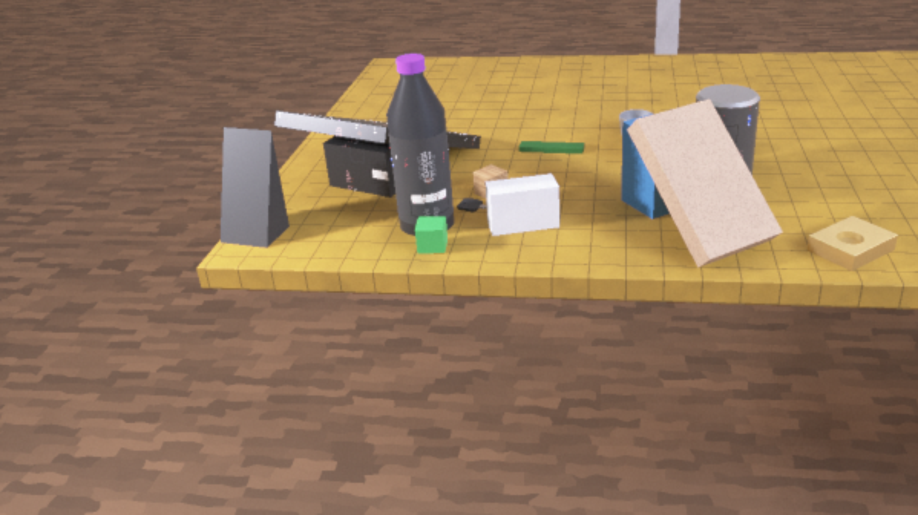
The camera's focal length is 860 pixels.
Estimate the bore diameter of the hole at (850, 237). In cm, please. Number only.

2.8

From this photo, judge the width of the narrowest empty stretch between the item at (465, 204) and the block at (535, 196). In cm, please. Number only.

2.6

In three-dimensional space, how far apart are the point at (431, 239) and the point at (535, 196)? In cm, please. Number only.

12.7

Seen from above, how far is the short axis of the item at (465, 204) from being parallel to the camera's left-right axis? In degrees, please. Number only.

62

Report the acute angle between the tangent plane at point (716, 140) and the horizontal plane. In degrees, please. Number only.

42

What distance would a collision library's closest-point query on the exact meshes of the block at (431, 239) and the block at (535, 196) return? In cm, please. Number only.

5.1

